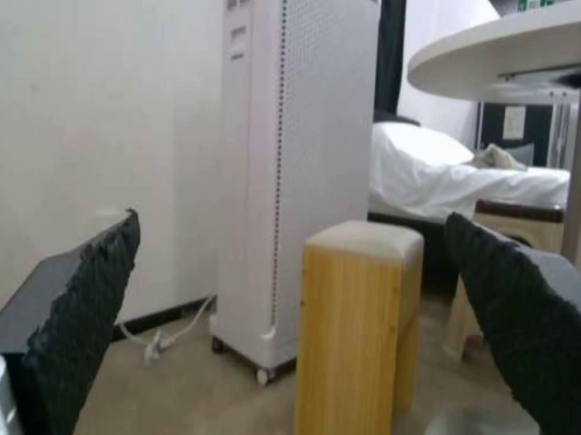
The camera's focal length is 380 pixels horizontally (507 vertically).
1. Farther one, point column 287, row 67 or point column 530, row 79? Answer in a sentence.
Point column 287, row 67 is the more distant one.
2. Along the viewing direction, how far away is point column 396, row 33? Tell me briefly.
Somewhere near 117.5 inches.
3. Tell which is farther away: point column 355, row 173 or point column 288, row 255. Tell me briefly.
Farther: point column 355, row 173
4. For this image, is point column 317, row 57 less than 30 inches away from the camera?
No.
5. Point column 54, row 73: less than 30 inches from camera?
No.
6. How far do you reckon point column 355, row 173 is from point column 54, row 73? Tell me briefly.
Roughly 41.9 inches.
